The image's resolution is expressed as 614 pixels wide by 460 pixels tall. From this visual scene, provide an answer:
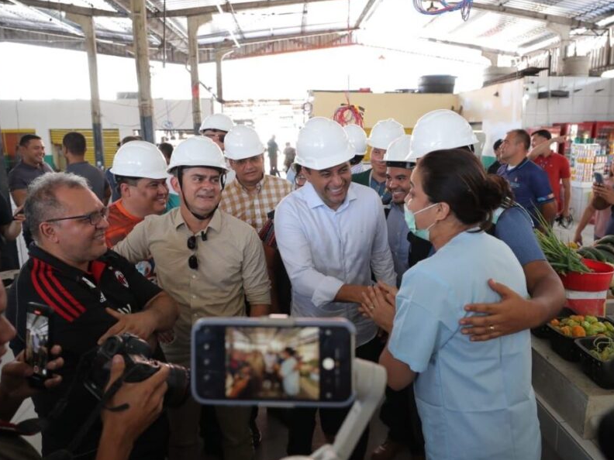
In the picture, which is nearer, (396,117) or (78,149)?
(78,149)

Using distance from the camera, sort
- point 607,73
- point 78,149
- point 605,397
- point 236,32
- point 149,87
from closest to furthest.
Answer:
point 605,397, point 78,149, point 149,87, point 607,73, point 236,32

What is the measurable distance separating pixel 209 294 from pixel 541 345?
154 centimetres

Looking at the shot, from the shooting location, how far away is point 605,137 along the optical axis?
9.80 meters

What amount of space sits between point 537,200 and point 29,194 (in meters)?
3.87

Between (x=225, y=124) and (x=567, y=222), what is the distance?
5.21 meters

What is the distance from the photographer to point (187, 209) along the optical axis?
2296 millimetres

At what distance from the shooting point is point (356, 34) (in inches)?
686

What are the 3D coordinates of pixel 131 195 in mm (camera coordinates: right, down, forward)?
(-1047, -206, 2865)

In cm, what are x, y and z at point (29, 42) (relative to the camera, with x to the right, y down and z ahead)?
(-889, -605, 1561)

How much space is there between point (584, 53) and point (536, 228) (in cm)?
1331

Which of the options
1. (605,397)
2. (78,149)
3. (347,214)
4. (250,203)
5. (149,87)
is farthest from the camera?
(149,87)

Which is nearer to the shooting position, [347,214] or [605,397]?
[605,397]

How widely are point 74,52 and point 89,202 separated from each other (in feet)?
57.3

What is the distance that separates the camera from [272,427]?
311 cm

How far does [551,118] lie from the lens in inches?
381

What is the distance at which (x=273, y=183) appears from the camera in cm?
356

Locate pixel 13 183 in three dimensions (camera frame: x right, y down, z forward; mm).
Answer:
(-3074, -492, 5100)

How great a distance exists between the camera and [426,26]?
14.7 metres

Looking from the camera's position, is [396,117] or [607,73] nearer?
[396,117]

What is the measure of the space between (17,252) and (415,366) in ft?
14.8

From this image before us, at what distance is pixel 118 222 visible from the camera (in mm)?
2737

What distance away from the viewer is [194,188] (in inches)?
90.7
